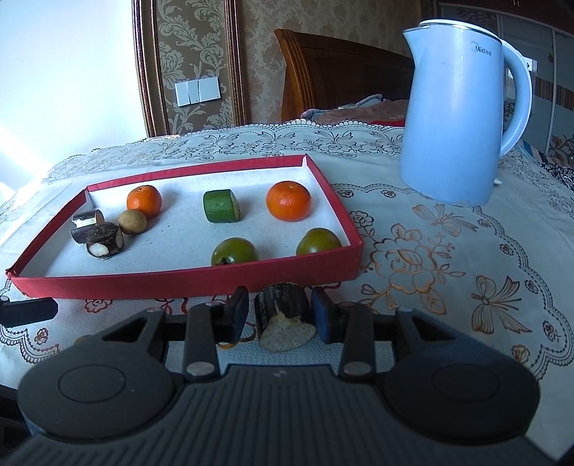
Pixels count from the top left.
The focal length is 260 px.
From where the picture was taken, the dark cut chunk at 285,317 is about 11.6 centimetres away.
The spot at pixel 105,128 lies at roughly 74.6 centimetres from the camera.
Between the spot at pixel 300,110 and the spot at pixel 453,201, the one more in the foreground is the spot at pixel 453,201.
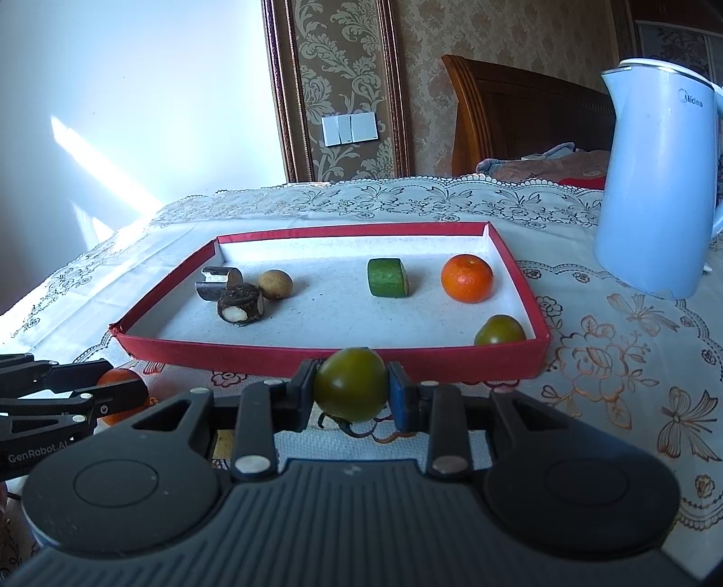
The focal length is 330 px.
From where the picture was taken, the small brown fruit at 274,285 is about 29.4 centimetres away.
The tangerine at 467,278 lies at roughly 25.4 centimetres from the camera.
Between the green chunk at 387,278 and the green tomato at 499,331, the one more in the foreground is the green tomato.
